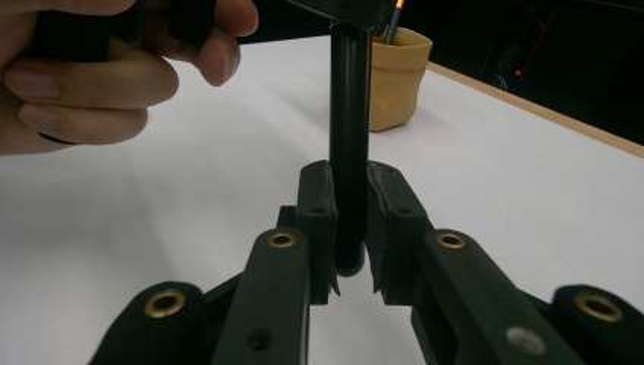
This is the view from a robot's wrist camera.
- Which of the spot at pixel (263, 69) or the spot at pixel (243, 143) is the shorter distance from the camera? Answer in a sentence.
- Between the spot at pixel (263, 69) and the spot at pixel (243, 143), the one that comes first in depth is the spot at pixel (243, 143).
- Pick the farther one: the spot at pixel (108, 268) or the spot at pixel (128, 189). Answer in a sentence.
- Depth comparison of the spot at pixel (108, 268) and the spot at pixel (128, 189): the farther is the spot at pixel (128, 189).
- Seen from the camera, which is farther off, the spot at pixel (629, 137) or the spot at pixel (179, 219)? Answer in a sentence.
- Of the spot at pixel (629, 137) and the spot at pixel (179, 219), the one sitting further away is the spot at pixel (629, 137).
